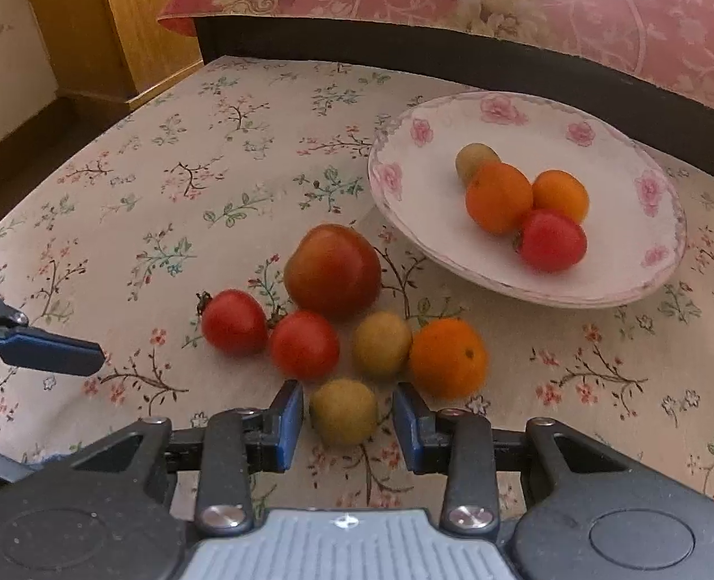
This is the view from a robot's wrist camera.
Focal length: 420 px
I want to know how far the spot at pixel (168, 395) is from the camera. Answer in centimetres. ~17.8 centimetres
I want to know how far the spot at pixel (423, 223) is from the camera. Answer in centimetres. ~21.6 centimetres
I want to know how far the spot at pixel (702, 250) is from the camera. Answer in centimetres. ~20.5 centimetres
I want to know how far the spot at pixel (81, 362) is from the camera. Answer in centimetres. ~16.3 centimetres
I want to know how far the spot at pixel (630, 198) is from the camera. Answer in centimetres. ~21.7 centimetres
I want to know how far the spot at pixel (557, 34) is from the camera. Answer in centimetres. ~25.6 centimetres
